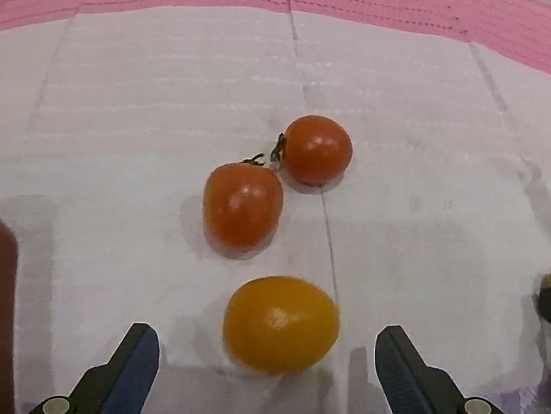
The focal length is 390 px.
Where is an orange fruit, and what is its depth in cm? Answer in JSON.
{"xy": [279, 324], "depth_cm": 11.6}
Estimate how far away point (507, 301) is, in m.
0.158
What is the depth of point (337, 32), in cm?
23.0
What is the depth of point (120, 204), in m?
0.161
